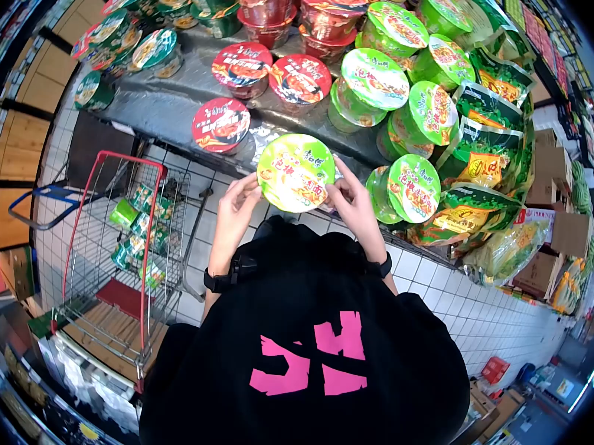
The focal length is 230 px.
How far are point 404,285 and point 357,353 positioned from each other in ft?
5.513

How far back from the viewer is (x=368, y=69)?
12.94 inches

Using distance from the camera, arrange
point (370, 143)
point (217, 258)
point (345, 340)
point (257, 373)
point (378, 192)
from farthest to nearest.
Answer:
point (370, 143) → point (378, 192) → point (217, 258) → point (345, 340) → point (257, 373)

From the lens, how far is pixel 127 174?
119.5 cm

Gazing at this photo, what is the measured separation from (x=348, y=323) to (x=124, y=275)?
1163mm

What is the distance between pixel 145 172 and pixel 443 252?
1311 millimetres

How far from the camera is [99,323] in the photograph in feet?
1.922

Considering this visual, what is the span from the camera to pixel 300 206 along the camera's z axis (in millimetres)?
400

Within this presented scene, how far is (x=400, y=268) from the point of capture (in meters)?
1.618

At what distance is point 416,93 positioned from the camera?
1.113 ft

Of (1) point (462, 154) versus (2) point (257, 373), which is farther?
(1) point (462, 154)

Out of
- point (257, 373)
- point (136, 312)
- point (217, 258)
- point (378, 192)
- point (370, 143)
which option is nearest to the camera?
point (257, 373)

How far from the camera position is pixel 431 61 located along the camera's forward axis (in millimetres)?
314

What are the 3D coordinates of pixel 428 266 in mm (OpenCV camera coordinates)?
(1065, 358, 1606)

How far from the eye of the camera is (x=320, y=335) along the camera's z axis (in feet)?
0.835

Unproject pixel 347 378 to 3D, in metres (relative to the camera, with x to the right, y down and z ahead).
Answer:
(0.053, 0.158, 0.188)

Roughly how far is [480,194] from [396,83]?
0.282m

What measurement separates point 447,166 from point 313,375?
0.471m

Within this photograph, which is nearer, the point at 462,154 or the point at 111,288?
the point at 462,154

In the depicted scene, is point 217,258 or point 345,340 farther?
point 217,258

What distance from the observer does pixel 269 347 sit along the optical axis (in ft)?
0.779

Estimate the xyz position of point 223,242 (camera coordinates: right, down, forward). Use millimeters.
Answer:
(-112, 30, 334)

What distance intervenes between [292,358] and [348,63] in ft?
1.496
